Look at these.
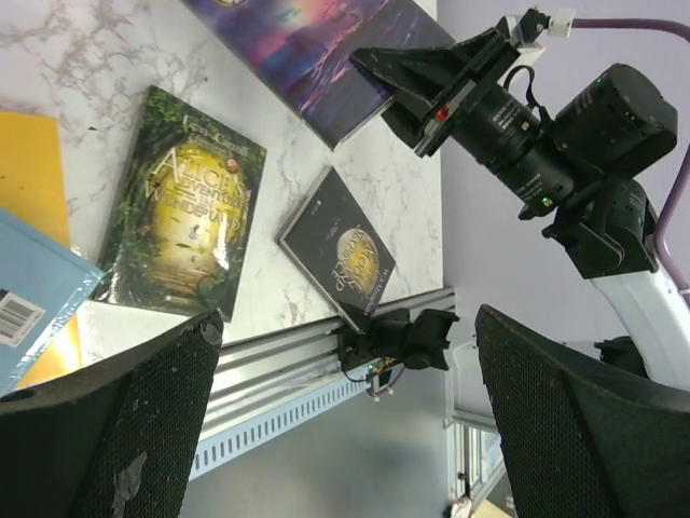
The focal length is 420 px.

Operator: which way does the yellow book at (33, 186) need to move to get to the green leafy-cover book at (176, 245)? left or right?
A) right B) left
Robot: A
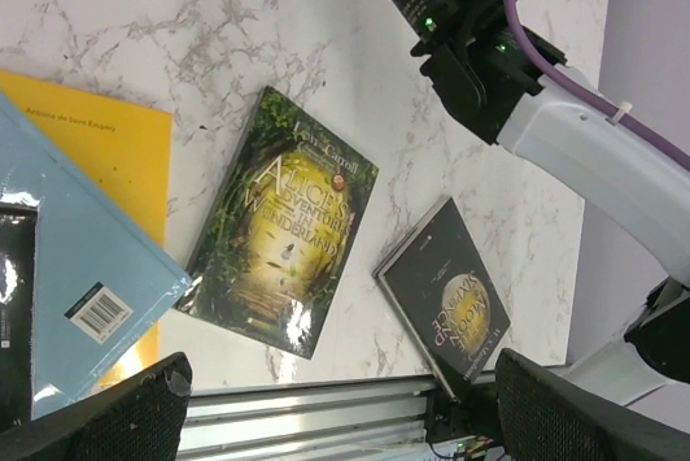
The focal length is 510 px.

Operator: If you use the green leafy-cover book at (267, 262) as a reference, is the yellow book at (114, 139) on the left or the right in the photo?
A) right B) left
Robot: B
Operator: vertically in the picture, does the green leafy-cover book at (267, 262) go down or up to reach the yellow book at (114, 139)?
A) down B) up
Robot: B
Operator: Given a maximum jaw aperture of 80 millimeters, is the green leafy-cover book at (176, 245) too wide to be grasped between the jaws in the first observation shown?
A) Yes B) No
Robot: A
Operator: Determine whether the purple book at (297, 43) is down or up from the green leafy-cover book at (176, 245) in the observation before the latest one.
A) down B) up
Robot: B
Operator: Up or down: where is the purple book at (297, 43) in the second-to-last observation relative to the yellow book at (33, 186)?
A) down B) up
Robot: B
